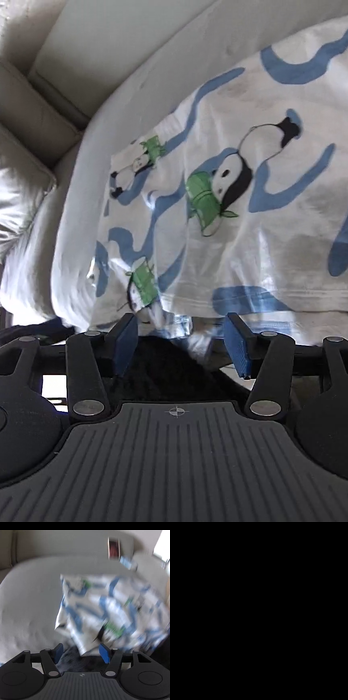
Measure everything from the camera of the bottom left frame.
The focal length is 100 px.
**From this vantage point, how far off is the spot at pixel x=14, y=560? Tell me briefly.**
The spot at pixel x=14, y=560 sits 498 millimeters from the camera.

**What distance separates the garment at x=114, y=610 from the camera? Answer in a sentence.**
Judging by eye, the garment at x=114, y=610 is 274 millimeters from the camera.

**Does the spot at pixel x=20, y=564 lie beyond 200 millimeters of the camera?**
yes

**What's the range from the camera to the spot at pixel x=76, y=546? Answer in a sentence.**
The spot at pixel x=76, y=546 lies at roughly 560 millimeters from the camera.

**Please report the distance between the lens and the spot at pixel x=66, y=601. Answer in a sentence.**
From where the picture was taken, the spot at pixel x=66, y=601 is about 269 millimeters away.

